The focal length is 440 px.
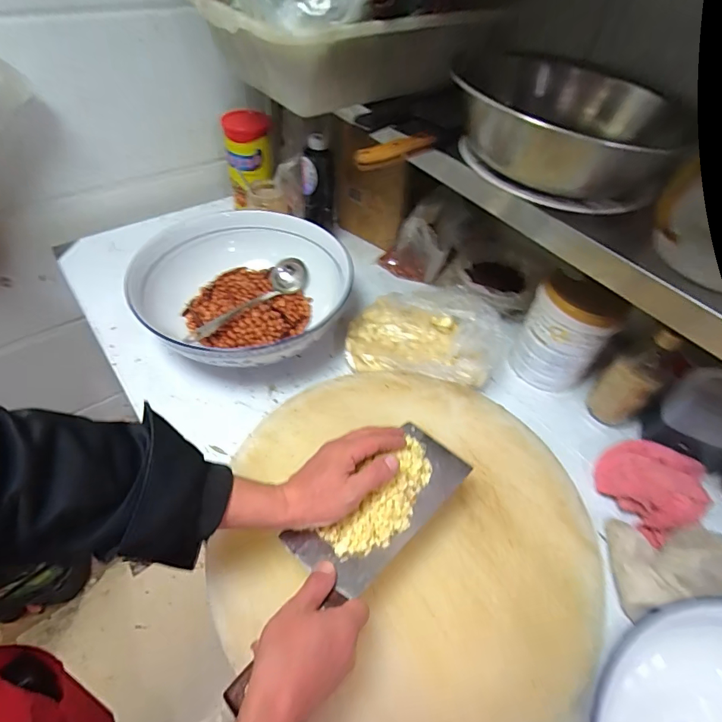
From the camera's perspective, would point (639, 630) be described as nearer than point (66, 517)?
No

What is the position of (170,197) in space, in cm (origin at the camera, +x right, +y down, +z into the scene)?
(-45.7, -39.4, 105.1)

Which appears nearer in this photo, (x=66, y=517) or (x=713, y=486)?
(x=66, y=517)

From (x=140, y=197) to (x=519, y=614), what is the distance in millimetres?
1096

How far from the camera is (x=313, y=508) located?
416 millimetres

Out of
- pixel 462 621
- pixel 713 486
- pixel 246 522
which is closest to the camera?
pixel 246 522

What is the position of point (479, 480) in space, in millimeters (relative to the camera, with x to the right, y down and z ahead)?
(158, 160, 587)

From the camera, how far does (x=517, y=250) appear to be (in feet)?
2.97

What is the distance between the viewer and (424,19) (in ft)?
2.22

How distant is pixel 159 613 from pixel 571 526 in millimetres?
1195

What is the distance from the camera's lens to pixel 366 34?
2.133ft

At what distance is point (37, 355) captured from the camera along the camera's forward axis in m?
1.07

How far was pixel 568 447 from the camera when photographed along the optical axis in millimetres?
690

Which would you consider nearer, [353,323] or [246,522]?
[246,522]

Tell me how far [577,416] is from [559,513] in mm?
223

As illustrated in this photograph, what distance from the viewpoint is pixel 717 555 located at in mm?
519

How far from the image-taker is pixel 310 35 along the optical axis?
1.911 ft

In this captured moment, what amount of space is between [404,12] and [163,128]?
2.060ft

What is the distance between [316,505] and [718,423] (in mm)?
594

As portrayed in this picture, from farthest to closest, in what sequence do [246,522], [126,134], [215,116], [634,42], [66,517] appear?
1. [126,134]
2. [215,116]
3. [634,42]
4. [246,522]
5. [66,517]

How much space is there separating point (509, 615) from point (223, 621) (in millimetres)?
306

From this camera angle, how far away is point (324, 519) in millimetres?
420

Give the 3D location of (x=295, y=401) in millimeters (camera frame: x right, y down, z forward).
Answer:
(-96, 59, 641)
